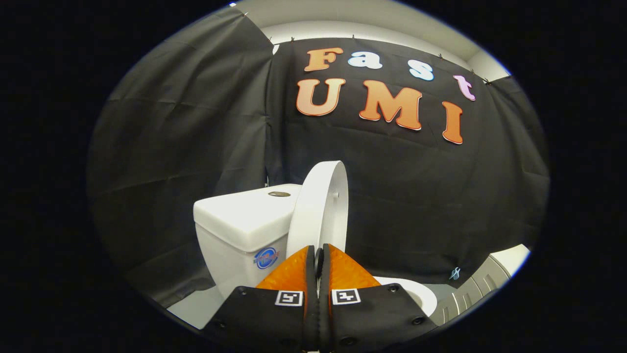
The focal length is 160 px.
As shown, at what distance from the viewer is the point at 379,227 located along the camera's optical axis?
91.5cm

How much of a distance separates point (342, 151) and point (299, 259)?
2.894 ft

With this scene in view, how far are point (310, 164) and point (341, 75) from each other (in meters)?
0.76

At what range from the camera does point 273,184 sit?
42.81 inches

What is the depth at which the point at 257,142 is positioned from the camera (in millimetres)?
989

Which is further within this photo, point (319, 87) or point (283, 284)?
point (319, 87)

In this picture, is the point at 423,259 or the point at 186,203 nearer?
the point at 186,203

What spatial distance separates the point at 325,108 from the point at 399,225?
3.187 feet

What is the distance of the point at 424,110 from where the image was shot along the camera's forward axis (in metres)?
0.73

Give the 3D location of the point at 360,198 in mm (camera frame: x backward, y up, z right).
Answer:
(-933, -104, 256)

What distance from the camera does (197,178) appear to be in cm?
67.6

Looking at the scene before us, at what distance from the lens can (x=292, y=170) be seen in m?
1.06

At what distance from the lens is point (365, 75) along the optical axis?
809 millimetres

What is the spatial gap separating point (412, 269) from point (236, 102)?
1.77 metres

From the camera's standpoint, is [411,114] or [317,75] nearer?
[411,114]

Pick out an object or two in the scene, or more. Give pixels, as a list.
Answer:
- pale ribbed panel (477, 284)
- small round sticker (265, 258)
- round flush button (279, 194)
- toilet seat (419, 294)
- toilet lid (318, 206)
- toilet tank (235, 230)

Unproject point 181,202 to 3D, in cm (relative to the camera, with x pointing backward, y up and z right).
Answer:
(-59.8, -11.2, -69.7)

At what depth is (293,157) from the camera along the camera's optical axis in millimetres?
1046
